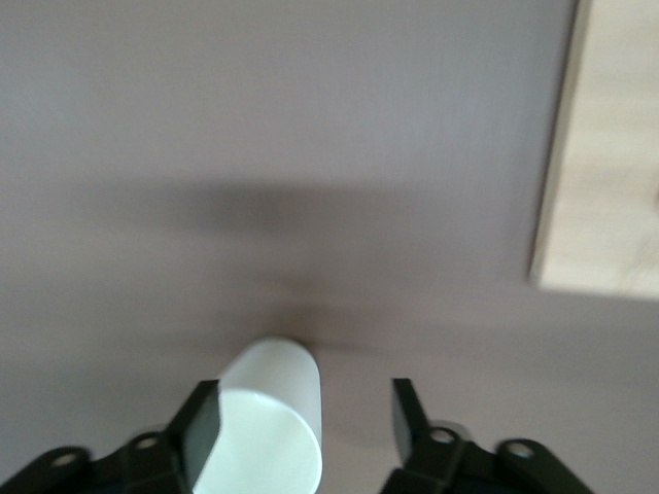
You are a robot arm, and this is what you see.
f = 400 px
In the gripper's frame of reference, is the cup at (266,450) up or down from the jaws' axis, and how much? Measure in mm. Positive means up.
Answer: -43
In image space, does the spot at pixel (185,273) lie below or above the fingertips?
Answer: above
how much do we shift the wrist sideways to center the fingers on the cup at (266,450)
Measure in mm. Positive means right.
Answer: -21
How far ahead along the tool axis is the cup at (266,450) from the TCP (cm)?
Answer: 2.7
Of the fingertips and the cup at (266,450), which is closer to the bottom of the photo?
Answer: the cup at (266,450)
